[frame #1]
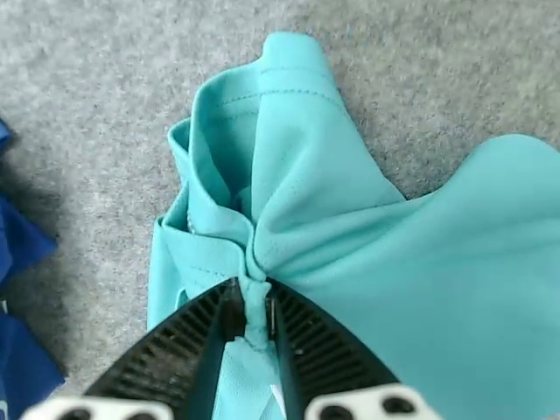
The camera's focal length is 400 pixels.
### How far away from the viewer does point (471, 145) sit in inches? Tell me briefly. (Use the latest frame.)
The estimated depth of point (471, 145) from the camera is 6.5in.

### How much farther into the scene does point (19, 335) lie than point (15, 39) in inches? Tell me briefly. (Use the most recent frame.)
The difference in camera distance, point (19, 335) minus point (15, 39), is 1.0in.

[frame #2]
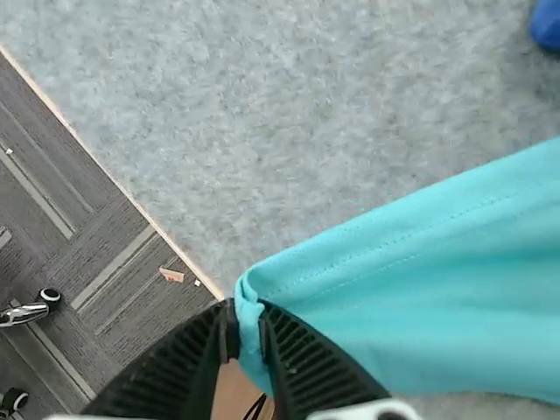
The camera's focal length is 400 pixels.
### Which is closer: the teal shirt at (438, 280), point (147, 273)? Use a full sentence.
Between point (147, 273) and the teal shirt at (438, 280), the nearer to the camera turns out to be the teal shirt at (438, 280).

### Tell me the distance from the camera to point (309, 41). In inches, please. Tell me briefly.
The camera is separated from point (309, 41) by 6.2in.

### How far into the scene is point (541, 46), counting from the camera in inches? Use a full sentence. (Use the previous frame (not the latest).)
From where the picture was taken, point (541, 46) is about 5.9in away.

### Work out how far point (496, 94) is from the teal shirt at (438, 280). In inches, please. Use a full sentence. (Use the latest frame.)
Going straight from point (496, 94) to the teal shirt at (438, 280) covers 2.8in.

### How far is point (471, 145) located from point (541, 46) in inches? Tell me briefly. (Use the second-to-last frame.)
Straight-line distance, point (471, 145) to point (541, 46): 1.7in.

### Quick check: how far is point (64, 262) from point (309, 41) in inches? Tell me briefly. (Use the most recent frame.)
The distance of point (64, 262) from point (309, 41) is about 40.3in.

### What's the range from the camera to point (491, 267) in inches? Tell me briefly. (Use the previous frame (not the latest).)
Point (491, 267) appears at a camera distance of 5.7in.

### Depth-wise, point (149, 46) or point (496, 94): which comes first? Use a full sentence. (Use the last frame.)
Looking at point (149, 46) and point (496, 94), the camera sits closer to point (496, 94).

